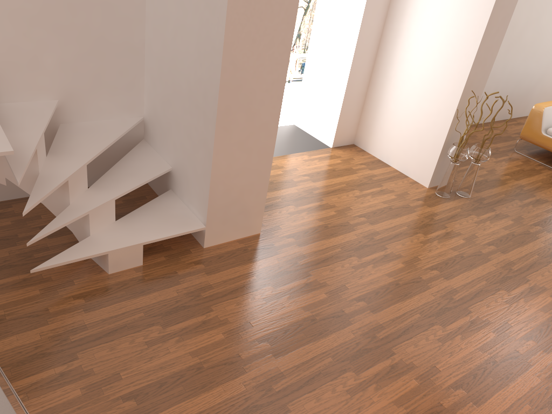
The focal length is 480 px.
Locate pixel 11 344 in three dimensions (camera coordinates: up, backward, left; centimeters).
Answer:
(-72, -250, 138)

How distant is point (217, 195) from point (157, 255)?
0.59 meters

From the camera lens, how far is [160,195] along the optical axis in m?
3.64

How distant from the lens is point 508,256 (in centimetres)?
402

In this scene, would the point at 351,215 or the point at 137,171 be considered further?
the point at 351,215

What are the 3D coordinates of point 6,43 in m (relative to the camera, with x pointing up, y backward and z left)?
(1.06, -3.09, 1.74)

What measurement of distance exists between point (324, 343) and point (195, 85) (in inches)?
71.2

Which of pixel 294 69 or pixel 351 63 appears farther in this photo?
pixel 294 69

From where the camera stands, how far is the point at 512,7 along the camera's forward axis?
4.20m

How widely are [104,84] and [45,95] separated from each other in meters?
0.42

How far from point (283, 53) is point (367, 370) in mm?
1978

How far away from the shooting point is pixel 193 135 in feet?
10.7

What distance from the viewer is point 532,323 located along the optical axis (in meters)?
3.32

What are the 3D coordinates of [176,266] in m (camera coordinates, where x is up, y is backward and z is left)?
(-0.40, -3.25, 0.68)

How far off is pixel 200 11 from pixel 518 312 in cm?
295

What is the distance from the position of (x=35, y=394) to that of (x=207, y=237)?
58.7 inches

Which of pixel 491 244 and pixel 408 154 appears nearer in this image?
pixel 491 244

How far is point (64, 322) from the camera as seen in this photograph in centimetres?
268

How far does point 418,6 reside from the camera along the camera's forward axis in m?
4.62

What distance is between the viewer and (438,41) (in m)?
4.52

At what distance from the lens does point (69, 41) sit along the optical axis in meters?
3.30

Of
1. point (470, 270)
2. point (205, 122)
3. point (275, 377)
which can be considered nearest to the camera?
point (275, 377)

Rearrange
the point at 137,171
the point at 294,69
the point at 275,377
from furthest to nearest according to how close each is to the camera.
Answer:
the point at 294,69, the point at 137,171, the point at 275,377
